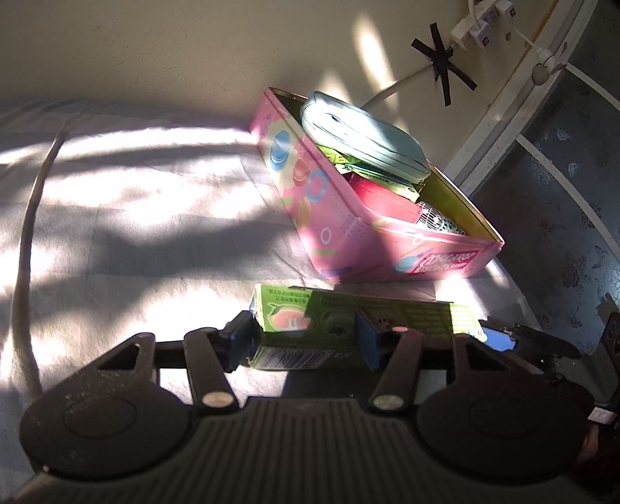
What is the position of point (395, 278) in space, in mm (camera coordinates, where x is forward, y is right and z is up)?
(267, 89, -27)

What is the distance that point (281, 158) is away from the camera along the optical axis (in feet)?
0.974

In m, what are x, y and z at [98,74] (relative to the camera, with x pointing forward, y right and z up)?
(0.261, -0.275, 0.237)

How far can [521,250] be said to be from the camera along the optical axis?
56.9 cm

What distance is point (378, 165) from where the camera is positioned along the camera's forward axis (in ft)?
1.178

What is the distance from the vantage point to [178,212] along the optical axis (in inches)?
8.36

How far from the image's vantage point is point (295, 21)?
0.314 meters

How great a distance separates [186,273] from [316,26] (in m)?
0.385

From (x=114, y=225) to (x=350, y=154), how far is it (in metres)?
0.275

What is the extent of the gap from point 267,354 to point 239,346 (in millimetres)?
20

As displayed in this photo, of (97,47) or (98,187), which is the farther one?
(97,47)

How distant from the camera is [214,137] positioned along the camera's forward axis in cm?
32.8

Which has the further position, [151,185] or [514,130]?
[514,130]

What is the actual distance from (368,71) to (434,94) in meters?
0.178

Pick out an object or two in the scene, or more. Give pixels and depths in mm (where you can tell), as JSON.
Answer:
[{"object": "pale sheet", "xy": [136, 217], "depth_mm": 188}, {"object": "white cable", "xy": [29, 217]}]

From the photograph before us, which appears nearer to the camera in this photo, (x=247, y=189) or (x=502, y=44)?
(x=247, y=189)

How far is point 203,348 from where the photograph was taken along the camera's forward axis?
0.284ft

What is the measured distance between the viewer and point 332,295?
0.514 feet
